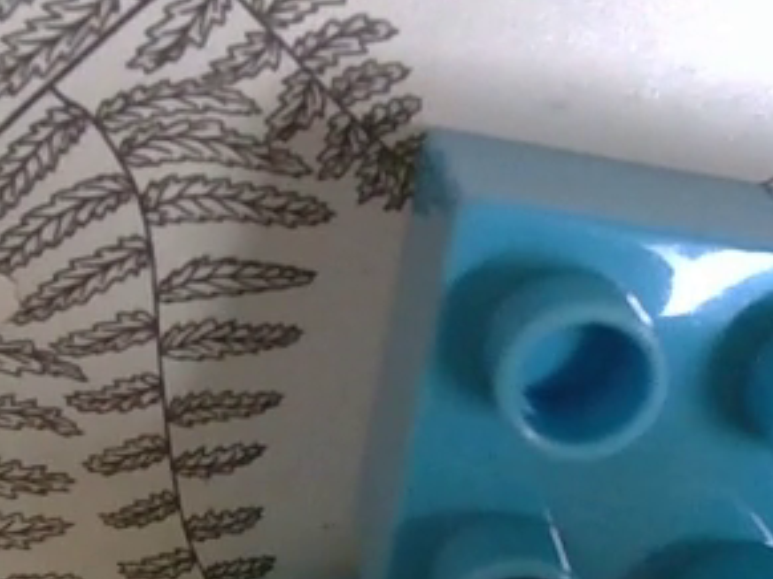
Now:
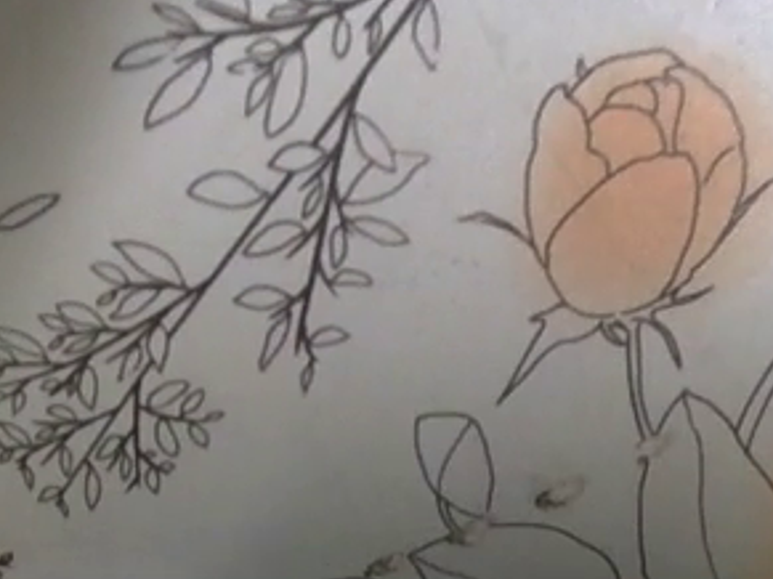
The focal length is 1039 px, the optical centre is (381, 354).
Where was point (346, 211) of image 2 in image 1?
out of view
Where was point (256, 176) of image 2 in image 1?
out of view
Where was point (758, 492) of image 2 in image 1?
out of view
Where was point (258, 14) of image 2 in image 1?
out of view
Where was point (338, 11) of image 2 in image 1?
out of view
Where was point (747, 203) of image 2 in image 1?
out of view
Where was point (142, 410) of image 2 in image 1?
out of view
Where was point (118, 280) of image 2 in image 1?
out of view
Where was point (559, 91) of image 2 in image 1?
out of view
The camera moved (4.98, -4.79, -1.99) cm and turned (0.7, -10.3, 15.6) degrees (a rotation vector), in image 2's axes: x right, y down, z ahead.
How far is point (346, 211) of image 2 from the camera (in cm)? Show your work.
Same point in image 1: out of view, so can't triangulate
Depth by eye ≈ 7.5 cm
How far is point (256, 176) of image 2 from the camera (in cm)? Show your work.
Same point in image 1: out of view, so can't triangulate
Depth by eye ≈ 7.4 cm
